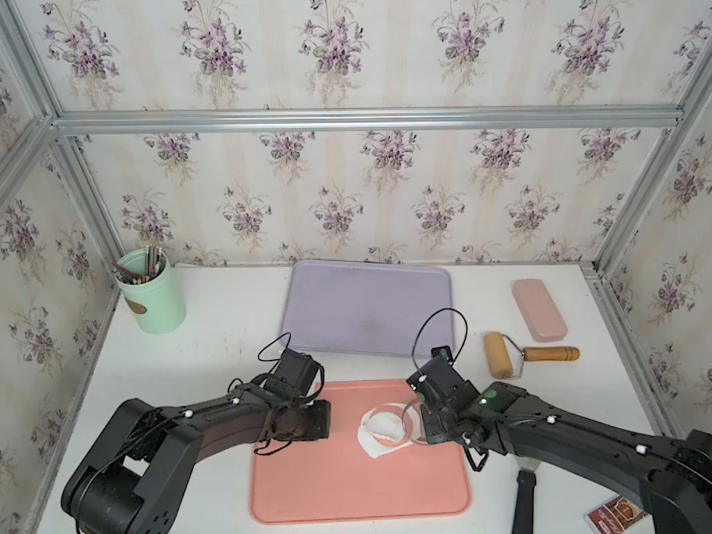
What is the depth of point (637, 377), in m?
1.061
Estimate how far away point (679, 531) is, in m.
0.441
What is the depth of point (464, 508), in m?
0.855
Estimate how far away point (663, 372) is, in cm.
107.4
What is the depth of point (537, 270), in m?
1.254
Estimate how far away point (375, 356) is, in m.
1.035
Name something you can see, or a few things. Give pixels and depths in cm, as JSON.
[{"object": "wooden dough roller", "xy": [530, 352], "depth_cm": 104.2}, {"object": "pink rectangular case", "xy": [543, 318], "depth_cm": 111.0}]
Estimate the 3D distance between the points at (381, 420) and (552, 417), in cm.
43.6
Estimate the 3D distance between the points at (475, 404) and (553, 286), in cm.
67.1
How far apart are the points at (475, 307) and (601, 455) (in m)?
0.664
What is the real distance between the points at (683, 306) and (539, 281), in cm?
29.1
